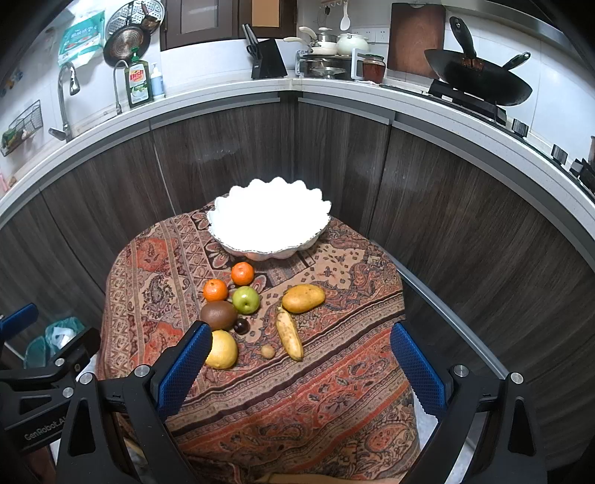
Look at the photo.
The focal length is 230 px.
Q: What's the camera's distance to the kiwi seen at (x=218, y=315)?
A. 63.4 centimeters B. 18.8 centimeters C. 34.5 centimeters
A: C
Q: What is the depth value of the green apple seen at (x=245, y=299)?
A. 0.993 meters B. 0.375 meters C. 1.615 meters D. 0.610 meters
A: B
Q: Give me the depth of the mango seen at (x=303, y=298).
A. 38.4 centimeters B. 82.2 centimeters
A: A
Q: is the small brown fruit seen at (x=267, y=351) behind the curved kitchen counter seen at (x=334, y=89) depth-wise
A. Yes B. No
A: B
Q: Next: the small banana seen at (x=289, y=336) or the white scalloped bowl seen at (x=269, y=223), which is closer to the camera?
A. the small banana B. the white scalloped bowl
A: A
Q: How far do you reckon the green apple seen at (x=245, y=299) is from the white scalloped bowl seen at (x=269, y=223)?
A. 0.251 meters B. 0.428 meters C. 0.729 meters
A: A
